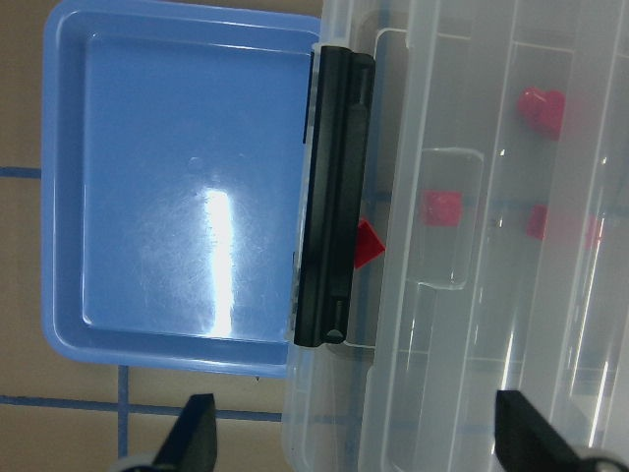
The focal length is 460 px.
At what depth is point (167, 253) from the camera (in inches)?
17.73

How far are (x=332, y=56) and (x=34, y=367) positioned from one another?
0.436m

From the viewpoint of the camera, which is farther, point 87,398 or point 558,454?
point 87,398

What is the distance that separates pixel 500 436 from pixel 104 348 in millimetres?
400

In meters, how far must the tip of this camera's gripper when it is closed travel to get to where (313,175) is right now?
0.141

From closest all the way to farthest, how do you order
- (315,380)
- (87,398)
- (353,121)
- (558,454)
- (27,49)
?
(558,454) → (353,121) → (315,380) → (27,49) → (87,398)

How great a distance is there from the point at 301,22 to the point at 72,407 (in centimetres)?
44.4

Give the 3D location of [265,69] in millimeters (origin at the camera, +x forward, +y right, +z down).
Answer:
(426, -48, -157)

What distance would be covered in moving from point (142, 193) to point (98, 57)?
0.429 ft

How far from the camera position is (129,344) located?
0.446 metres

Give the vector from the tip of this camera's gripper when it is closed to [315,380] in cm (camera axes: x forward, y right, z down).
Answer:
(13.2, -1.3, 3.4)

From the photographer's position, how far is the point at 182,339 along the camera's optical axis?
0.459 m

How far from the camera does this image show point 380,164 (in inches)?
17.19

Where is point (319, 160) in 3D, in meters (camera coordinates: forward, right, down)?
(0.263, 0.002, -0.044)

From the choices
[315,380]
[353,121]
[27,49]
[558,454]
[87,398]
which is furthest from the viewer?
[87,398]

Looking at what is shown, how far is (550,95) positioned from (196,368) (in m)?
0.422

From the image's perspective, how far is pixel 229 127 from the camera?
433 millimetres

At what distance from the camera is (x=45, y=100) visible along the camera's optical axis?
1.325ft

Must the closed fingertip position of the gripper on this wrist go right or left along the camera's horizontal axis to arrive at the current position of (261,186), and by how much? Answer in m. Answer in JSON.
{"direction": "left", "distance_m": 0.066}

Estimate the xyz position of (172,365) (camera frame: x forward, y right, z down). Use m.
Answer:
(0.439, -0.139, 0.123)

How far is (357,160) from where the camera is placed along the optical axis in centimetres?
27.0

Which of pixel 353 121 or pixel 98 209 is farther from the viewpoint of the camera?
pixel 98 209

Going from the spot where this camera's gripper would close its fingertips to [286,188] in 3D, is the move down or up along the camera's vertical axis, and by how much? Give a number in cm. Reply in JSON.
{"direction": "up", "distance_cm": 10.5}

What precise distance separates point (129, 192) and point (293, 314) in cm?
24.9

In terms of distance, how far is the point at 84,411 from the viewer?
47.4cm

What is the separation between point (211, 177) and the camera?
440mm
